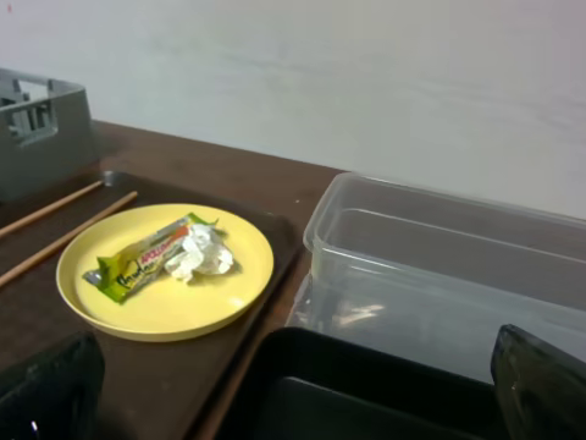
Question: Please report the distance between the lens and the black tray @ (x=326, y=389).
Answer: 28.0 cm.

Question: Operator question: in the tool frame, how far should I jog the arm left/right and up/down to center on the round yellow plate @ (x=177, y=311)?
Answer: 9.4 cm left, then 13.5 cm down.

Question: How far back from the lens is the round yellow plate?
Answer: 32.9 cm.

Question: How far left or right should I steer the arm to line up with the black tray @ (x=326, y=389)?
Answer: 2.5 cm right.

